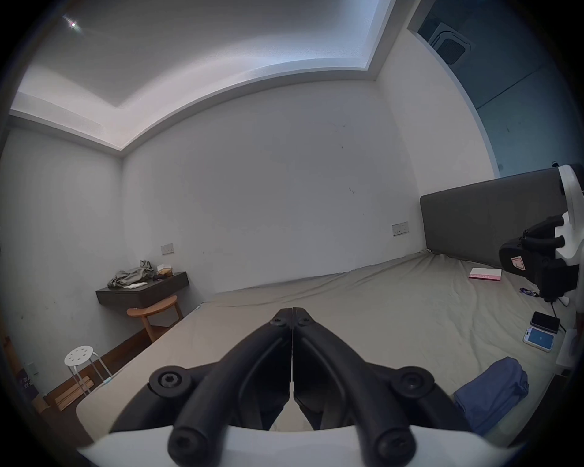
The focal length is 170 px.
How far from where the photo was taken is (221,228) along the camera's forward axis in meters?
1.418

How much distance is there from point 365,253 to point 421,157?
1001mm

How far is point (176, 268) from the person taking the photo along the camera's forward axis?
146.0 centimetres

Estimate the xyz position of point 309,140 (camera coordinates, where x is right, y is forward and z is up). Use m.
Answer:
(0.154, 1.351, 0.802)

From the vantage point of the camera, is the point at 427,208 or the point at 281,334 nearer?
the point at 281,334

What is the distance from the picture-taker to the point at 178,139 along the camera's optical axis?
1.402 m

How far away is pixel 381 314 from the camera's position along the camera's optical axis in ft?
2.145

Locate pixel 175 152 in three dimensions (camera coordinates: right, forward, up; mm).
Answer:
(-1198, 1409, 836)

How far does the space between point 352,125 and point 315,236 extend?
107.2 cm

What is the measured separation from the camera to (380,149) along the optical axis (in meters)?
1.322

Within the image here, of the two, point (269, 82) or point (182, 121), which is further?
point (182, 121)

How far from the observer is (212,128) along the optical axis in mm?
1382

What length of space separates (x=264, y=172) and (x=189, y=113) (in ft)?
3.762

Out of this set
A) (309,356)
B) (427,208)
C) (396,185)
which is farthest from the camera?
(396,185)

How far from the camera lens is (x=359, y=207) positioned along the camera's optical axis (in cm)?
135.7

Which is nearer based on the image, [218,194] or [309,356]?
[309,356]

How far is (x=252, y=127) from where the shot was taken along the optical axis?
1366 millimetres

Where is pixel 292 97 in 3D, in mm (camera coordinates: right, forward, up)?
(5, 1336, 1307)

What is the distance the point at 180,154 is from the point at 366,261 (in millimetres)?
2040

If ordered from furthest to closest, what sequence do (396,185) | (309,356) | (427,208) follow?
1. (396,185)
2. (427,208)
3. (309,356)

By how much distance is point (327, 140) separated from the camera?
1.344 m

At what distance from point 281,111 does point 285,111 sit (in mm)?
40

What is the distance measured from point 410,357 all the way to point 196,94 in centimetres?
250.3
